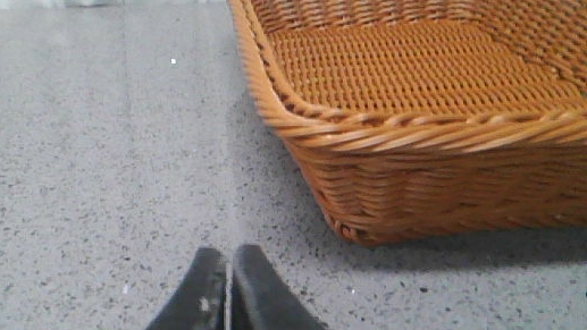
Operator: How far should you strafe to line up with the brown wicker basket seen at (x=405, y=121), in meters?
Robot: Right by 0.061 metres.
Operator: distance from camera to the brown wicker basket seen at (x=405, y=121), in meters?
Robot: 0.185 metres.
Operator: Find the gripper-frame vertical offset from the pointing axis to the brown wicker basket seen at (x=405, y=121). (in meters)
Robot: Up by 0.017 metres.
